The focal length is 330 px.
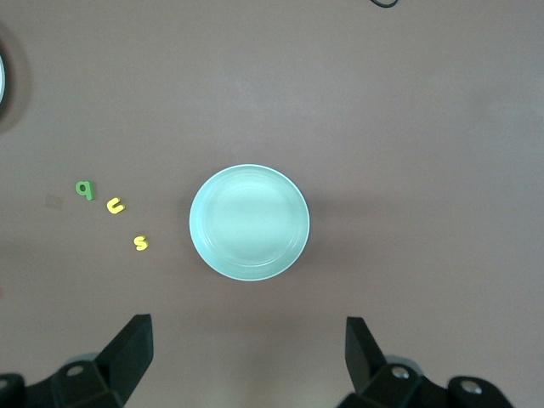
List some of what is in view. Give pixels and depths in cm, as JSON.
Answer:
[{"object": "green plate", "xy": [250, 222], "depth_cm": 56.6}]

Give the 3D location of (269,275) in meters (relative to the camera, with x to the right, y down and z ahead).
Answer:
(-0.009, 0.120, 0.559)

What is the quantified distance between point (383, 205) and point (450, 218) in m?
0.121

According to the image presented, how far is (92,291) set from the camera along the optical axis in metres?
0.590

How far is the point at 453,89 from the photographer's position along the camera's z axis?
0.530 m

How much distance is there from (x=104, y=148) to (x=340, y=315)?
50.5 centimetres

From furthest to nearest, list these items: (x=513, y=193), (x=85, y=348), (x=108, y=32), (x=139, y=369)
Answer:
(x=85, y=348), (x=513, y=193), (x=108, y=32), (x=139, y=369)

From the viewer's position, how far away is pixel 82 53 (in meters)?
0.519

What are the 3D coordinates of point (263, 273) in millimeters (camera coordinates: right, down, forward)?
(-19, 117, 565)

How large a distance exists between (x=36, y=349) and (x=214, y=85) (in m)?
0.587

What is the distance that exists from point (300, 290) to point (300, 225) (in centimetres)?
12.3

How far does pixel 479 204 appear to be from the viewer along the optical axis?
564 millimetres

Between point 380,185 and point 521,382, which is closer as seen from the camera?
point 380,185

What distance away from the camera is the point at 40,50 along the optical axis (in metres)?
0.518

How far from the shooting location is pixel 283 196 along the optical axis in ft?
1.828

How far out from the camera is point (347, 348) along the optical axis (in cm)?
14.4

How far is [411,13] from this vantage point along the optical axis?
1.672 feet

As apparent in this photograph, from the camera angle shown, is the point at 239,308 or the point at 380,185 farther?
the point at 239,308
